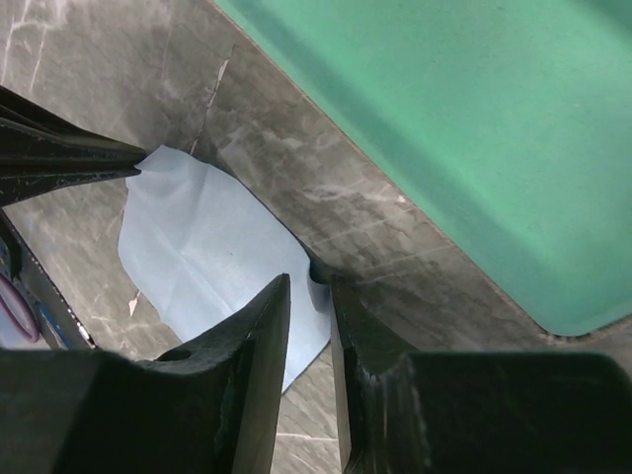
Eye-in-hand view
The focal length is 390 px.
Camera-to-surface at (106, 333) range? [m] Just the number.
0.33
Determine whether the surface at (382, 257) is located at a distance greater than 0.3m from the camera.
No
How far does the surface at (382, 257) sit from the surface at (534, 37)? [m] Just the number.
0.08
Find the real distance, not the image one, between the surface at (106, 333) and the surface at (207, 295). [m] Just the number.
0.18
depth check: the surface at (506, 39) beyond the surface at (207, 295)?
No
